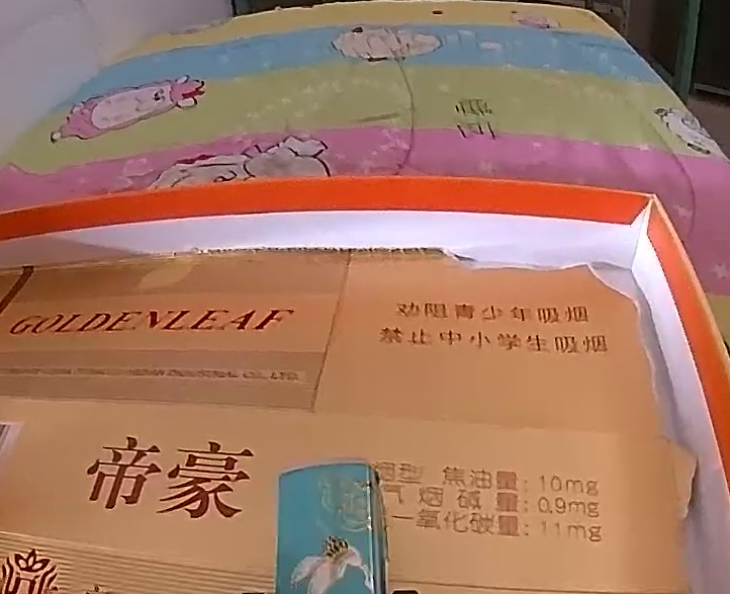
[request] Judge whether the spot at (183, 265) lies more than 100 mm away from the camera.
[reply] Yes
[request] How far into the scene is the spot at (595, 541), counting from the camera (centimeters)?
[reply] 13.7 cm or so.
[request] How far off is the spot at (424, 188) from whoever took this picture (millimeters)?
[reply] 221 mm from the camera.
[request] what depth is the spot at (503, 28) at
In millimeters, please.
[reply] It's about 512 mm away.
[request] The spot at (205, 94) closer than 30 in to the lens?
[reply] Yes
